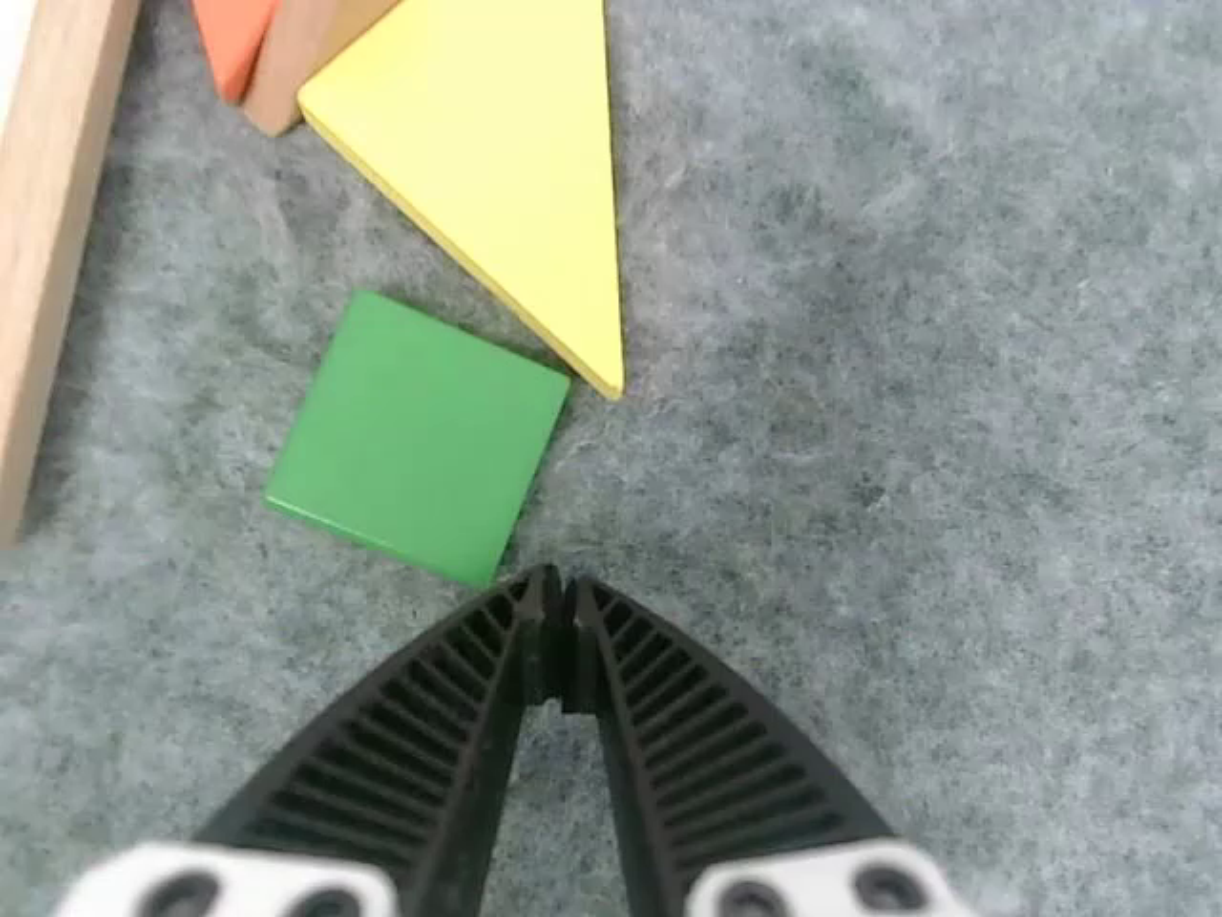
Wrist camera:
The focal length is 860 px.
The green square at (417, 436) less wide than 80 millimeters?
Yes
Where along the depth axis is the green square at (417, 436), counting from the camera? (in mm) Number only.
127
